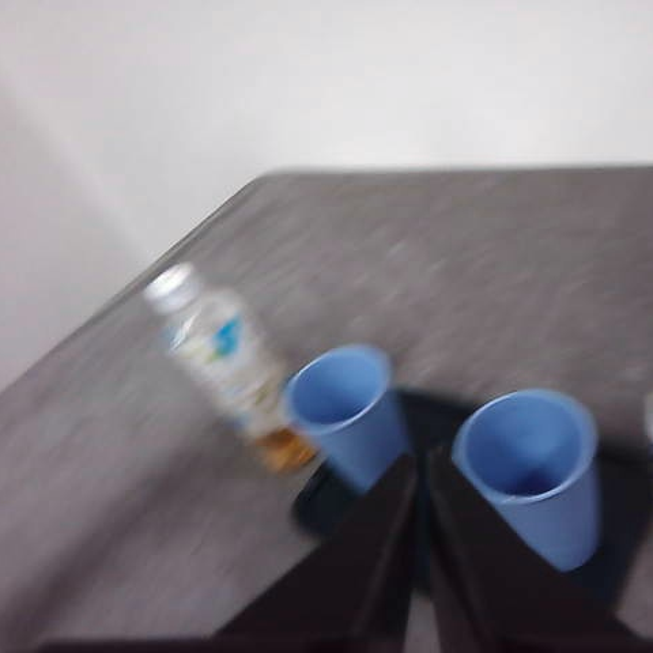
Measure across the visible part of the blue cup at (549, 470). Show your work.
Real span ≈ 10.1 cm
Edges: (489, 403), (599, 524)
Apparent span = √((599 - 489)² + (524 - 403)²) = 164 px
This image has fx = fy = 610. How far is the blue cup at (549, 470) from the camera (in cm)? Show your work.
Depth = focal length × real span / apparent span = 610 × 10.1 / 164 = 37.6 cm
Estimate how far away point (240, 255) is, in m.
0.858
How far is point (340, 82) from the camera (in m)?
0.823
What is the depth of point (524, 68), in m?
0.692
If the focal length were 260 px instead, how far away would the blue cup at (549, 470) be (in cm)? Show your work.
Depth = focal length × real span / apparent span = 260 × 10.1 / 164 = 16.0 cm
